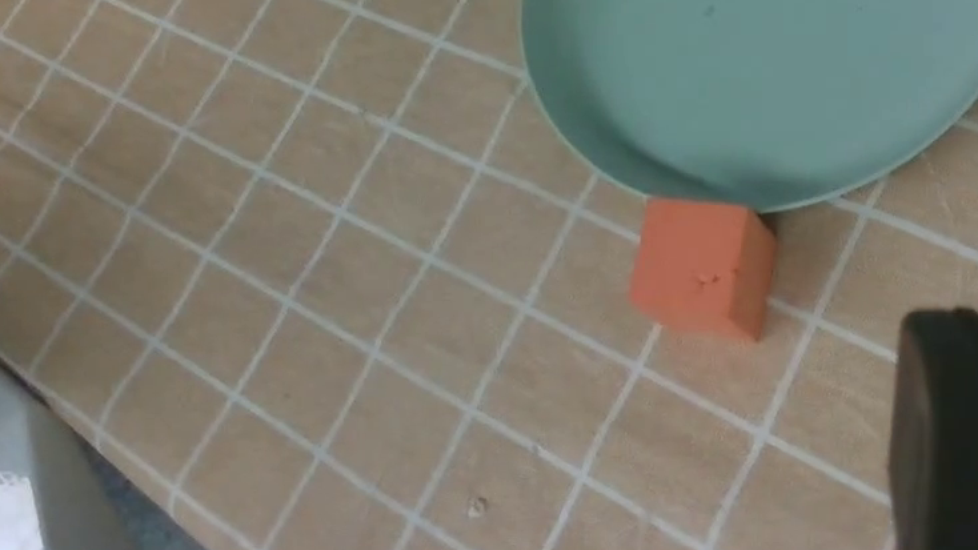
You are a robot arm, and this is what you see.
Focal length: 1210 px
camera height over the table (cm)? The camera is at 38.1 centimeters.
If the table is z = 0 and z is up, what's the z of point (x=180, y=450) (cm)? Its height is 0.0 centimeters.
